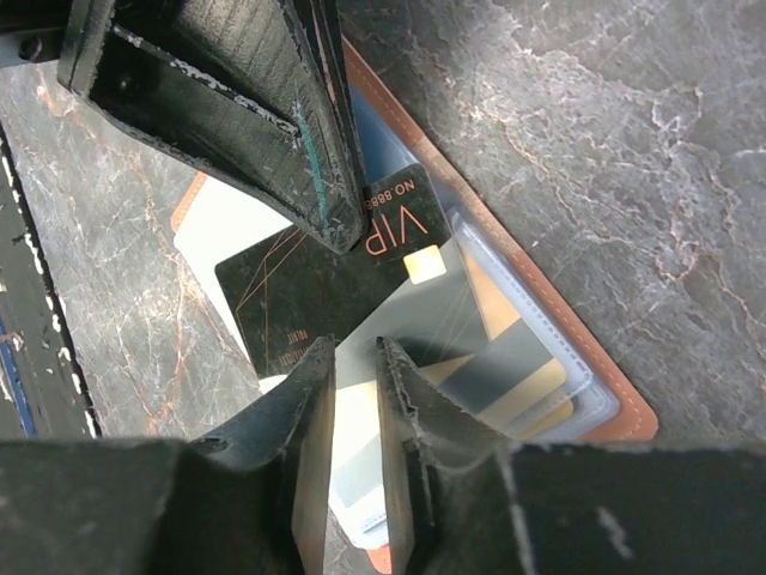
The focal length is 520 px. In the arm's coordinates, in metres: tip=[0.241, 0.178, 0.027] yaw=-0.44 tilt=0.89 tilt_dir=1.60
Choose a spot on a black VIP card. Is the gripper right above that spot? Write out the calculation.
Black VIP card: at (302, 292)
Where the gripper would land: (367, 342)
Gap right in the image ≈ -0.023 m
Gap up in the image ≈ 0.014 m
Image right, in the arm's axes = (cos(yaw), sin(yaw)) = (cos(-0.44), sin(-0.44)) = (0.905, -0.426)
Image up, in the arm's axes = (-sin(yaw), cos(yaw)) = (0.426, 0.905)
Move = gap right * image right + gap up * image up = -0.023 * (0.905, -0.426) + 0.014 * (0.426, 0.905) = (-0.015, 0.022) m
Target = tip + move = (0.241, 0.178) + (-0.015, 0.022) = (0.226, 0.200) m
Length of the move = sqrt((-0.015)^2 + 0.022^2) = 0.027 m
Lined up (within 0.02 m)? 0.027 >= 0.02, so no
